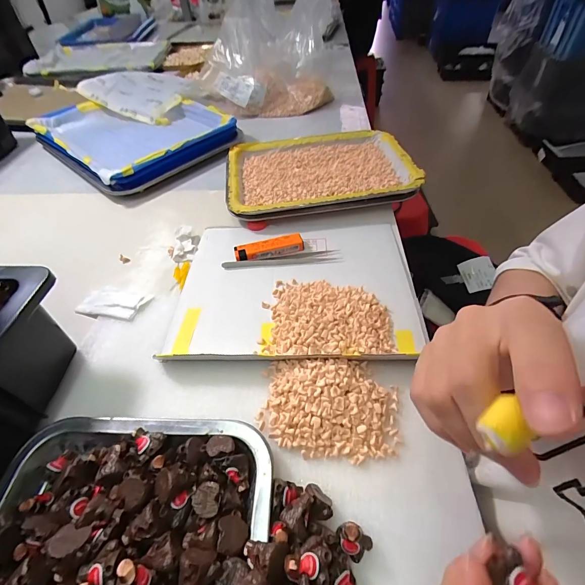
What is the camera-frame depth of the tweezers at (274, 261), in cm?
37.5
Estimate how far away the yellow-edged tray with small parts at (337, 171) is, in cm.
47.2
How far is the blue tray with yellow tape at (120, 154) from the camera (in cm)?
59.1
